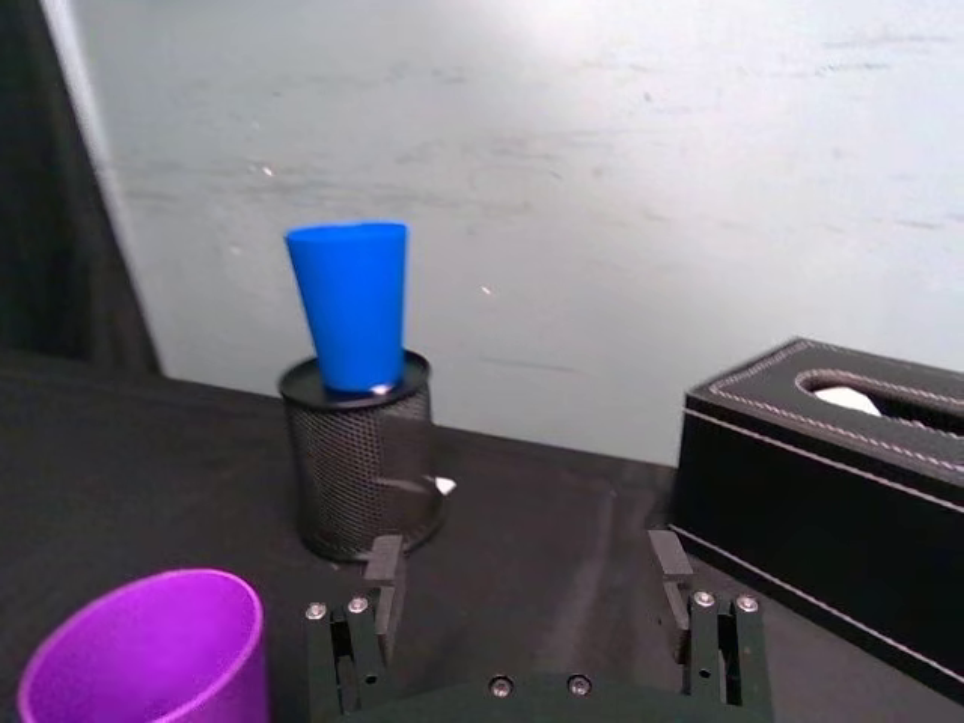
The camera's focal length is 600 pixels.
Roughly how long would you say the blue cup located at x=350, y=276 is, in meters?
Measured along its longest side, the blue cup located at x=350, y=276 is about 0.095 m.
